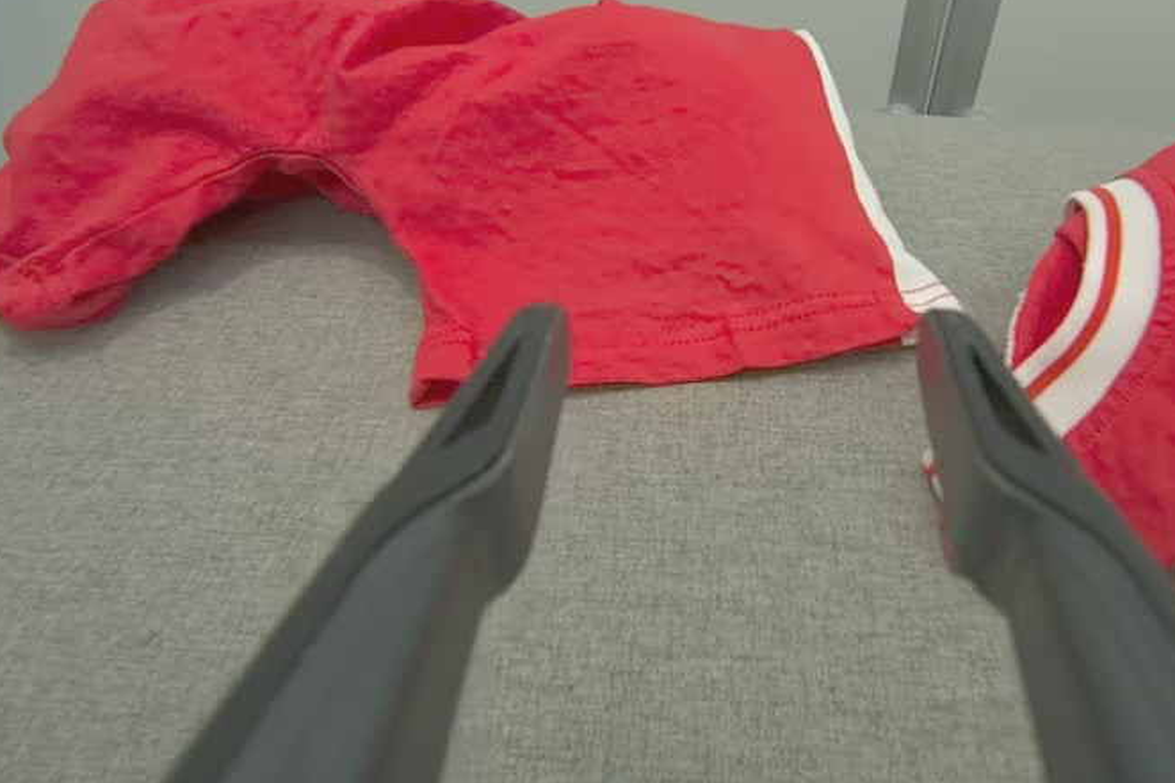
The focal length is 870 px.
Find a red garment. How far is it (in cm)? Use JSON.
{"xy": [593, 153], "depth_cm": 26.2}
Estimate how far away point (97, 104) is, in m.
0.261
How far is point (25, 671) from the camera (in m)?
0.173
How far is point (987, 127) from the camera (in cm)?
42.0
